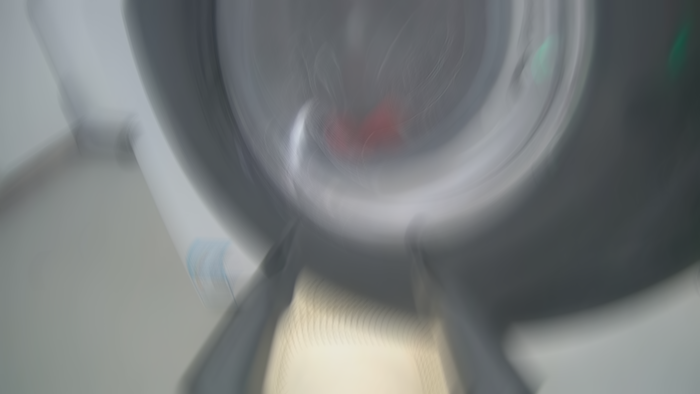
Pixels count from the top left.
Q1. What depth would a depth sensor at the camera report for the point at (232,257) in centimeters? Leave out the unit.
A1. 45.3

